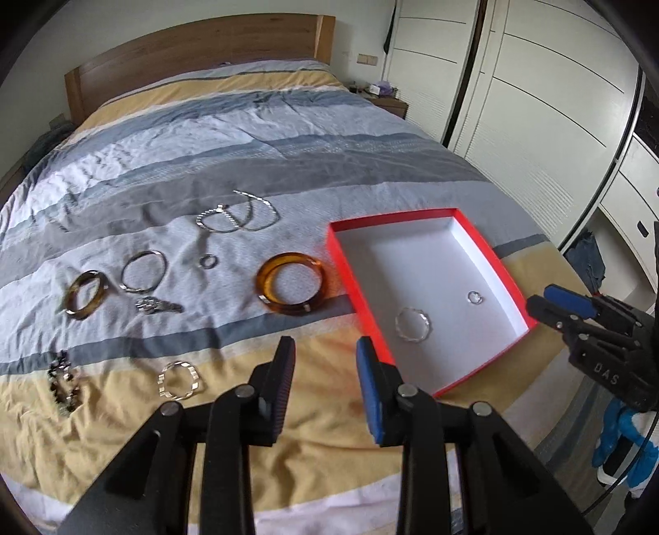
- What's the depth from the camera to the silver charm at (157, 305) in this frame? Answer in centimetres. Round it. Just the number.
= 24
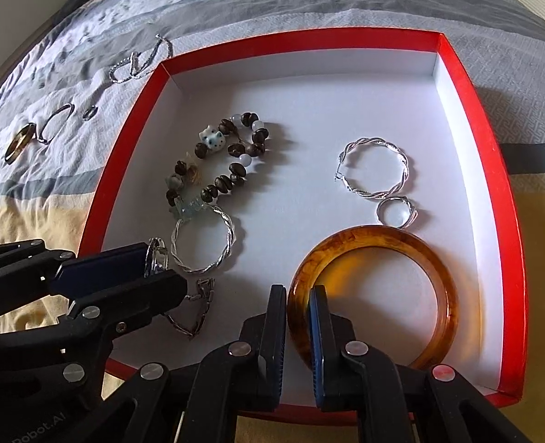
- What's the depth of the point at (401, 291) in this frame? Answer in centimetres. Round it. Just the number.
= 12
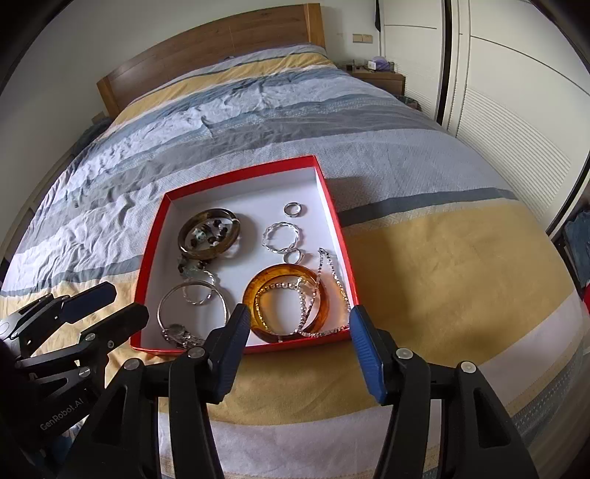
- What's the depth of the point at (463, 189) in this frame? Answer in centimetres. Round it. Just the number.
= 25
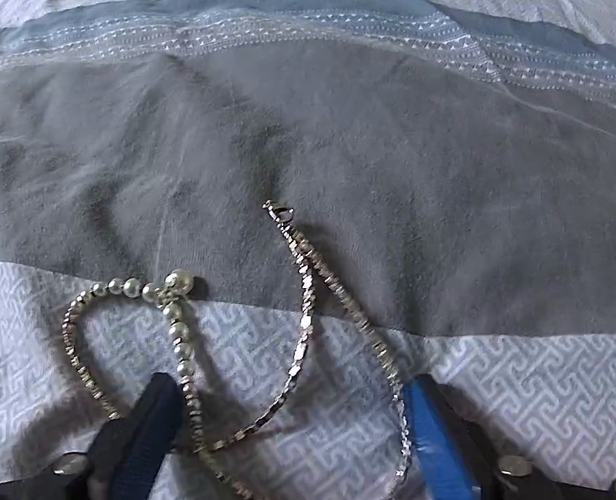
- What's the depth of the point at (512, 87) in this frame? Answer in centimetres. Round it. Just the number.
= 19
